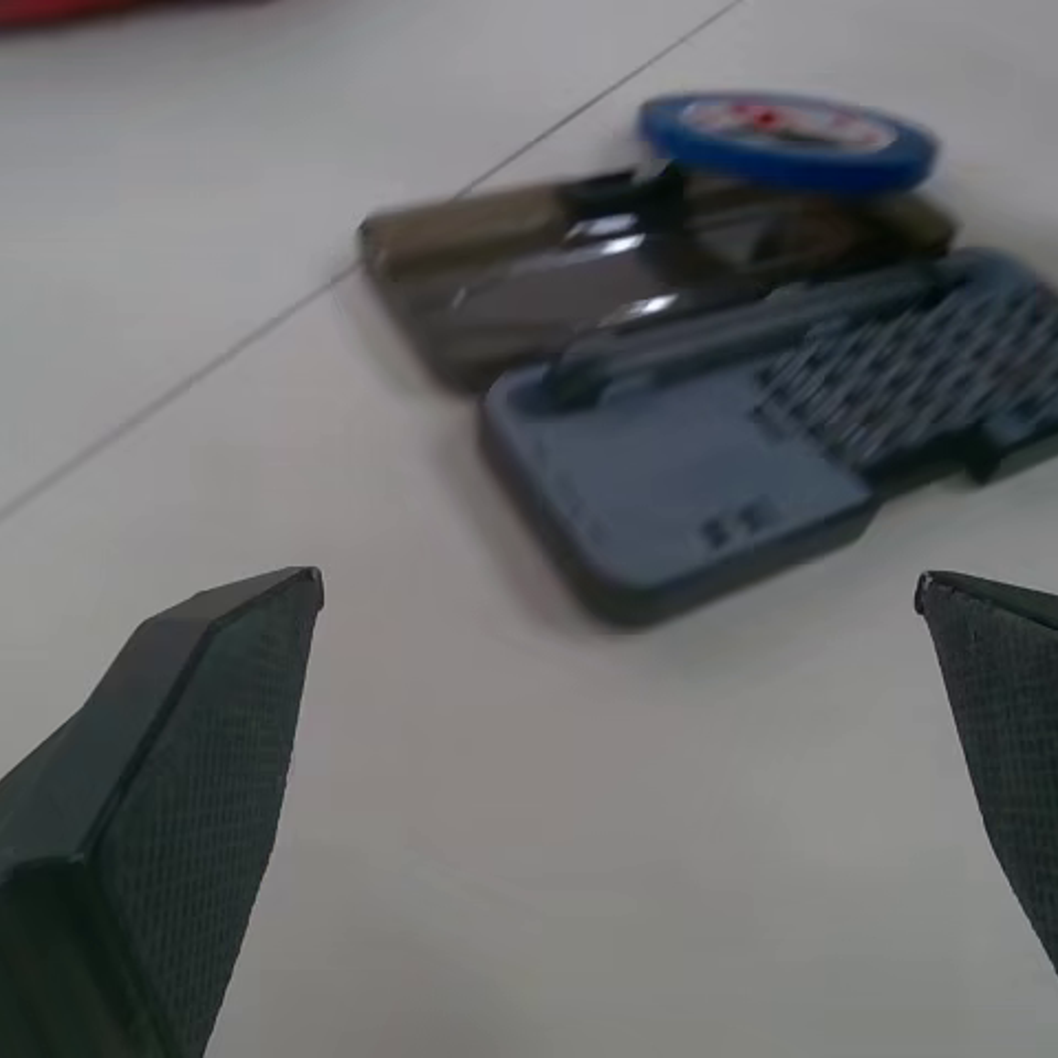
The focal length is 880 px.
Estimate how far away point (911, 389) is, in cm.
23.7
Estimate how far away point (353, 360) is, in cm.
24.8
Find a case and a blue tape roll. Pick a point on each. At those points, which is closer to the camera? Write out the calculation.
Case: at (686, 457), depth: about 21.3 cm
Blue tape roll: at (785, 142), depth: about 30.1 cm
Depths: 21.3 < 30.1
Closer: case
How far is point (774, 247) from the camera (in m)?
0.303
